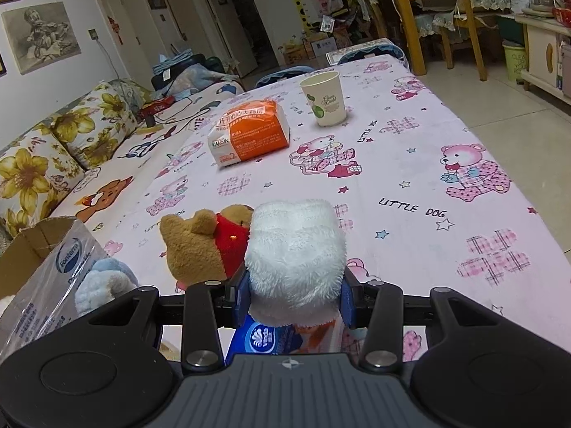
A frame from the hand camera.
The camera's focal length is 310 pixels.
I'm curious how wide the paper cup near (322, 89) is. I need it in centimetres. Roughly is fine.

5 centimetres

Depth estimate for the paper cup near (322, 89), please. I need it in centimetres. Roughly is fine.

41 centimetres

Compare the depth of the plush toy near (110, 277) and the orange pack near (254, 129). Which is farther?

the orange pack

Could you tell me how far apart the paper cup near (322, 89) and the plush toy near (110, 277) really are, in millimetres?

349 millimetres

